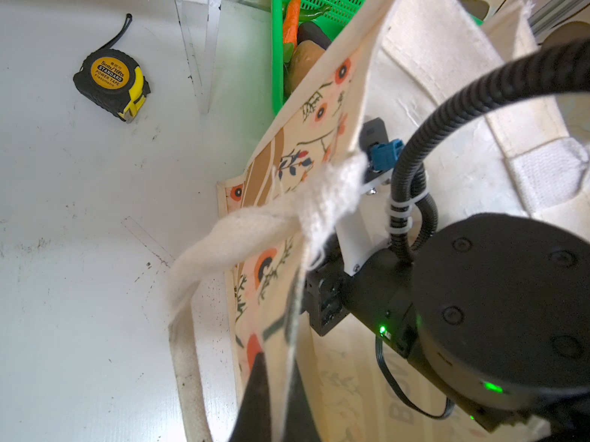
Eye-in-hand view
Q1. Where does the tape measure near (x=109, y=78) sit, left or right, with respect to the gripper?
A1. left

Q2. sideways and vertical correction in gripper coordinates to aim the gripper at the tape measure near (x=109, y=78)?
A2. left by 19.9 centimetres, up by 10.0 centimetres

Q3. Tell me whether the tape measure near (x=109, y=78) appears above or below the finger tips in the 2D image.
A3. above

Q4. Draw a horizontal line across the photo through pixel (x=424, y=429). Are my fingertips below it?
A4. no

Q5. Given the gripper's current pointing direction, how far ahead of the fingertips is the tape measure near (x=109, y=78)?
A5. 29.0 centimetres

